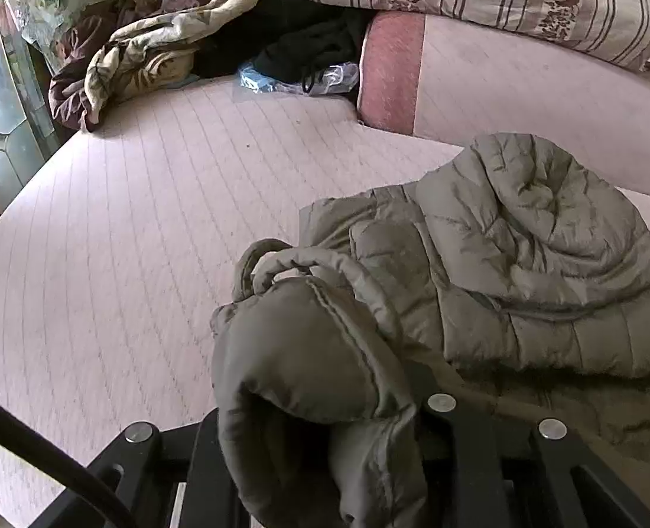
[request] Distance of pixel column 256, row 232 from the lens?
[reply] 41.6 centimeters
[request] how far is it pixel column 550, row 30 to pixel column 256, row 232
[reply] 62.1 centimeters
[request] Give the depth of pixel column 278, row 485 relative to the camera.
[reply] 6.7 centimeters
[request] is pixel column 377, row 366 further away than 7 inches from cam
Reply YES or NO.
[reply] NO
